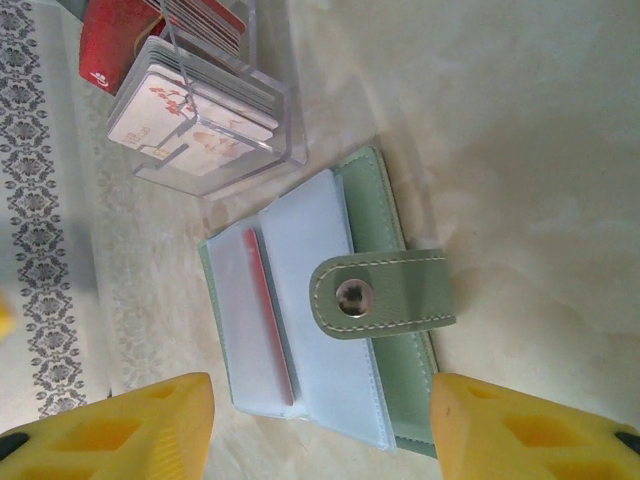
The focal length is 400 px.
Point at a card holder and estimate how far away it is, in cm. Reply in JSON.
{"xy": [361, 370], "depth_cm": 13.6}
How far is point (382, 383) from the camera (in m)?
0.134
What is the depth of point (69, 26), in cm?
60.2
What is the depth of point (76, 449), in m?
0.061
